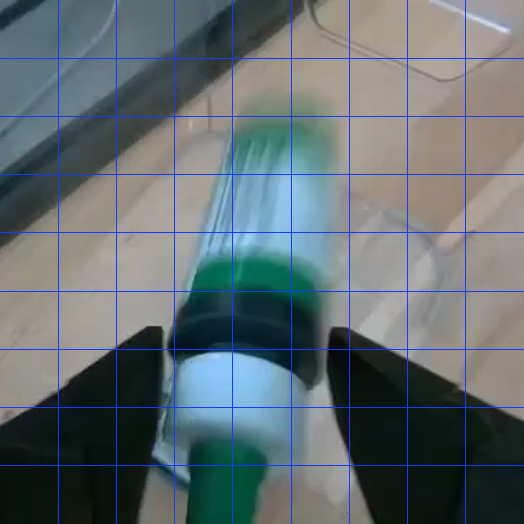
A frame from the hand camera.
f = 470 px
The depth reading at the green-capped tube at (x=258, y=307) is 9 centimeters.
